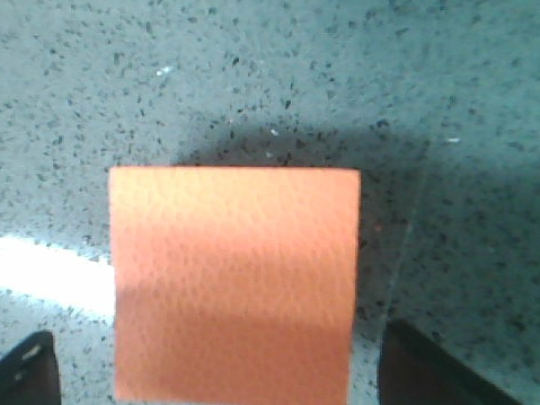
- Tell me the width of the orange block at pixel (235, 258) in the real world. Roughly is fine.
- About 6 centimetres
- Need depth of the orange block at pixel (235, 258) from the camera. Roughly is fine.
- About 13 centimetres
